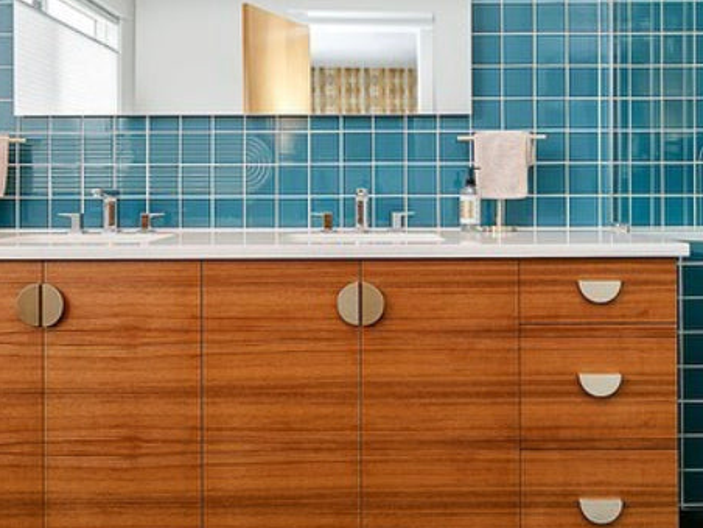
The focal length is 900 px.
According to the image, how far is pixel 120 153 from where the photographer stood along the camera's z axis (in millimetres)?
2650

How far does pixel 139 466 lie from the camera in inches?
81.3

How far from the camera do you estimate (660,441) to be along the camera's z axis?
2058 millimetres

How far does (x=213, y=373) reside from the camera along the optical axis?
205 cm

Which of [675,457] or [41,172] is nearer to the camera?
[675,457]

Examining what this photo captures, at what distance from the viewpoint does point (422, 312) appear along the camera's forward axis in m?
2.04

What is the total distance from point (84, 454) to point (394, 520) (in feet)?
2.35

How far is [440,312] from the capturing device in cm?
205

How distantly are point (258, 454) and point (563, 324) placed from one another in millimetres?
750

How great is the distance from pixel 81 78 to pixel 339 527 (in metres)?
1.47

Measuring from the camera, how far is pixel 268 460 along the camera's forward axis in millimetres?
2067

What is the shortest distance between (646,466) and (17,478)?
1422 mm

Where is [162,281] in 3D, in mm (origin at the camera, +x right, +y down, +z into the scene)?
(-428, 37, 2040)

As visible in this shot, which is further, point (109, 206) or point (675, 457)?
point (109, 206)

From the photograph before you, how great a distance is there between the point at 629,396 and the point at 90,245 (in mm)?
1275

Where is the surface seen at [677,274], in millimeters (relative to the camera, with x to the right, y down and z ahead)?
(739, 23, 2033)

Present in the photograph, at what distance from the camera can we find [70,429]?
2.06 metres

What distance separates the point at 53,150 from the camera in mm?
2647

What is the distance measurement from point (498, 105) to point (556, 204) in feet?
1.12

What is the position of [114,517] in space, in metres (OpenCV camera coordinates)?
(-0.54, 0.57, 2.07)

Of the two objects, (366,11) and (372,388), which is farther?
(366,11)
